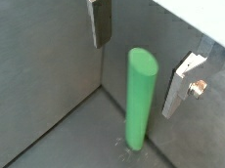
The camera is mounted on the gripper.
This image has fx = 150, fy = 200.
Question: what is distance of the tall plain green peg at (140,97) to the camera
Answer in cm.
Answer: It's 20.2 cm away.

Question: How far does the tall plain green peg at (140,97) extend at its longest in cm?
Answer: Roughly 15.3 cm.

